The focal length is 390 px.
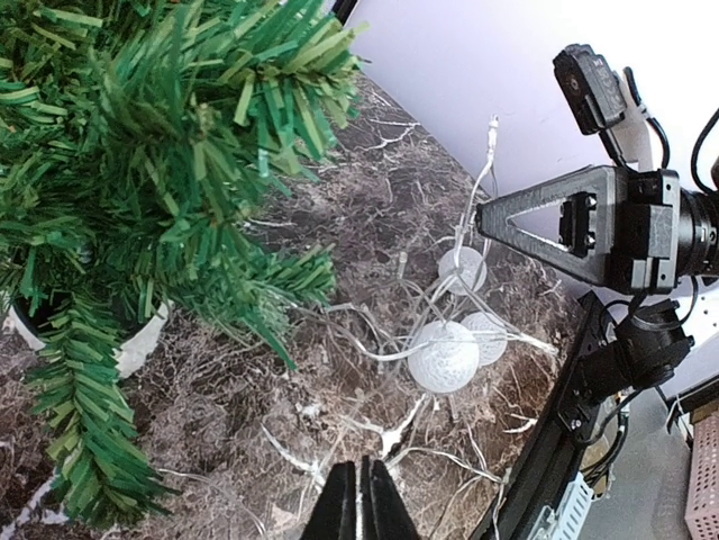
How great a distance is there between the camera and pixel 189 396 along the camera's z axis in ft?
0.76

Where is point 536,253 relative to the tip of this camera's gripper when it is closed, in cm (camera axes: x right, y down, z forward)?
(9.9, -6.4, 10.1)

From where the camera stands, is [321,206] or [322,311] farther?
[321,206]

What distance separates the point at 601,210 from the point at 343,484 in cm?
18.8

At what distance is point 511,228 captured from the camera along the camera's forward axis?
19.6 centimetres

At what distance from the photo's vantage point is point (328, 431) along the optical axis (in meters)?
0.26

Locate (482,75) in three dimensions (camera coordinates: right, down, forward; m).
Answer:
(0.227, -0.335, 0.577)

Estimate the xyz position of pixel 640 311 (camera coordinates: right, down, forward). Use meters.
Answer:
(0.324, 0.044, 0.344)

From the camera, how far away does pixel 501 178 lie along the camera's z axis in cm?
63.2

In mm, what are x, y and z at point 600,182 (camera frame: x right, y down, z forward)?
(135, -48, 174)

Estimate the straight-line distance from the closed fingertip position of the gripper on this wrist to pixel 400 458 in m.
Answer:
0.20

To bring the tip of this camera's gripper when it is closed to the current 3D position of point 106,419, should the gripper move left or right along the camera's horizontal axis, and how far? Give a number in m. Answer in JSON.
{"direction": "left", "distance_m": 0.076}

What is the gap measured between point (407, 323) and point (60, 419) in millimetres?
298

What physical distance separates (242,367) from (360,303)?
0.405 ft

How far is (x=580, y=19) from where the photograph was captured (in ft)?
1.40

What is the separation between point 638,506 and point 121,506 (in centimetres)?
58.2

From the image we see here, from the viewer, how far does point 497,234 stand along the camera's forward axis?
0.20 meters

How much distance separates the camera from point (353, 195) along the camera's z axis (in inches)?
16.50

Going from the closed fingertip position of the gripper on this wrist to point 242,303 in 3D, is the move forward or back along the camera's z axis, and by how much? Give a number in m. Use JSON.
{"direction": "forward", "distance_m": 0.019}

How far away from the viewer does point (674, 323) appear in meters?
0.31

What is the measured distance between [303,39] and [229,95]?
0.058ft

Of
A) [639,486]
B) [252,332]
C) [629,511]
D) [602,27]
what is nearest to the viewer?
[252,332]

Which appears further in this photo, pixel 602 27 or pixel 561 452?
pixel 602 27

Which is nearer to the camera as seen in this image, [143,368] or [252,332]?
[143,368]

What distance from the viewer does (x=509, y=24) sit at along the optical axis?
0.51 metres

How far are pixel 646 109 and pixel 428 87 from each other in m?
0.55

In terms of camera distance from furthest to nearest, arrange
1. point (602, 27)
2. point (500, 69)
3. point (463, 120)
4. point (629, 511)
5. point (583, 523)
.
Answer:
point (463, 120), point (500, 69), point (602, 27), point (629, 511), point (583, 523)
